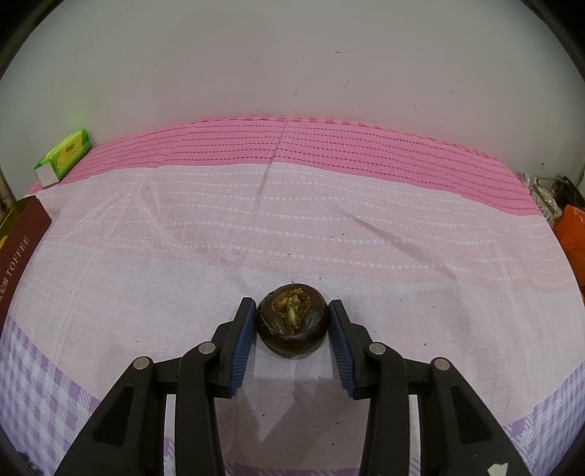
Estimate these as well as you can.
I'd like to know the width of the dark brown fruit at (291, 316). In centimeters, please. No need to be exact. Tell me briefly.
A gripper closing on the dark brown fruit at (291, 316) needs an opening of about 4cm.
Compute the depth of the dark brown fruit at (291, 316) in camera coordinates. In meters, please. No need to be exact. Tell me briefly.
From the lens, the dark brown fruit at (291, 316) is about 0.10m away.
